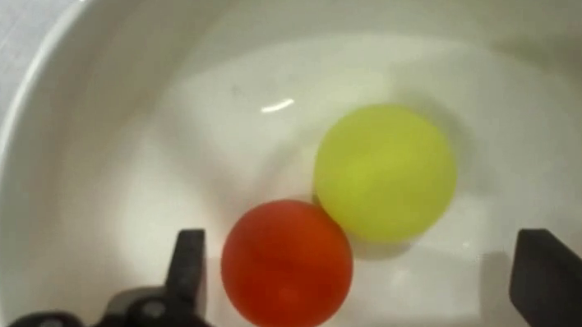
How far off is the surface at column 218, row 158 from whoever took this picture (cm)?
19.2cm

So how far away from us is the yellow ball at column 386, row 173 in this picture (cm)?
16.6cm

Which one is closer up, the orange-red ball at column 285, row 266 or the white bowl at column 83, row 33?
The white bowl

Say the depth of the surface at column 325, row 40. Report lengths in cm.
18.1cm

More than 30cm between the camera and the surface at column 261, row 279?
No

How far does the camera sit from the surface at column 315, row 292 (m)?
0.172m

